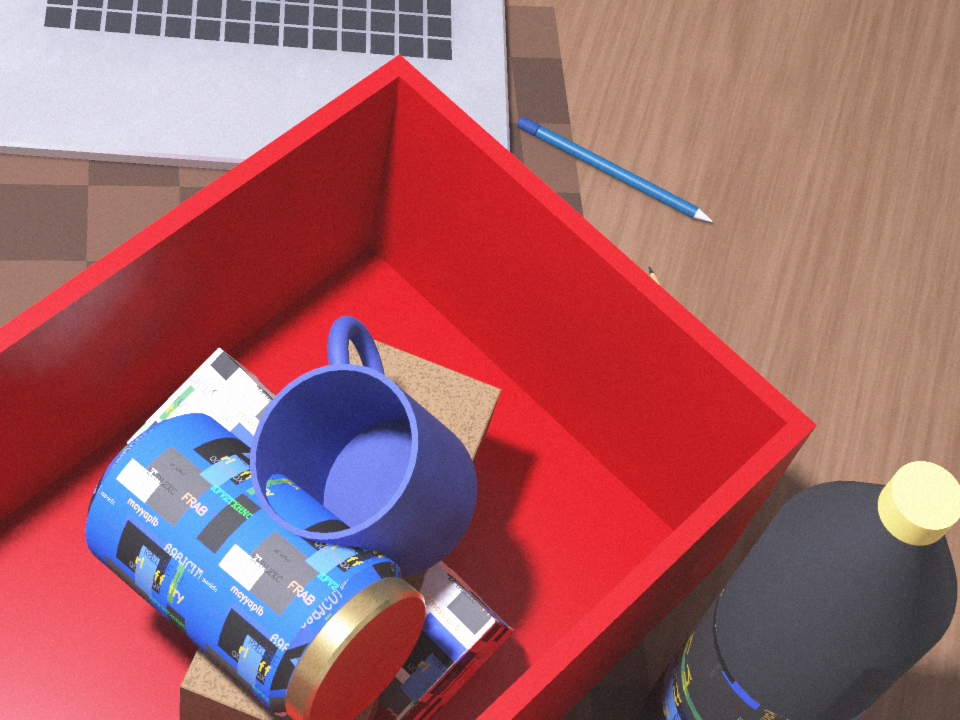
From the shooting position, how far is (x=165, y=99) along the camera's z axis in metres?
1.107

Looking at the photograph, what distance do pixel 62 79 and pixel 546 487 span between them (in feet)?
1.312

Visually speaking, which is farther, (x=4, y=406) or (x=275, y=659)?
(x=4, y=406)

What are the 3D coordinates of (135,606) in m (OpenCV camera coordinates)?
(-0.186, 0.133, 0.949)

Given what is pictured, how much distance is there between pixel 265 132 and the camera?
3.629 ft

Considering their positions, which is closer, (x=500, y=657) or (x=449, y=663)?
(x=449, y=663)

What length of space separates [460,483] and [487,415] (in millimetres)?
97

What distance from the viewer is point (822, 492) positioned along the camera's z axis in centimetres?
76.6

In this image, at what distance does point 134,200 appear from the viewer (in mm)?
1080

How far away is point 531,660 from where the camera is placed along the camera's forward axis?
3.177ft

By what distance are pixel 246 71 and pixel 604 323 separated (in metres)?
0.330

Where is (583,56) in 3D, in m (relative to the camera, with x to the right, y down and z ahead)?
(0.071, -0.207, 1.194)

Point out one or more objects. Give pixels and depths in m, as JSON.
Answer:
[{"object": "pen", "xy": [611, 169], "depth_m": 1.140}, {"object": "jar", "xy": [252, 572], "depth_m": 0.785}]

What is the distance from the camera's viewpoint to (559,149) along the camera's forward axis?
1151 millimetres

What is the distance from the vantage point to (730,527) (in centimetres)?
91.3

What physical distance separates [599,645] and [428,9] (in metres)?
0.511

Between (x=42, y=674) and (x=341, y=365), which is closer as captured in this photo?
(x=341, y=365)

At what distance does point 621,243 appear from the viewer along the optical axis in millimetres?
1122
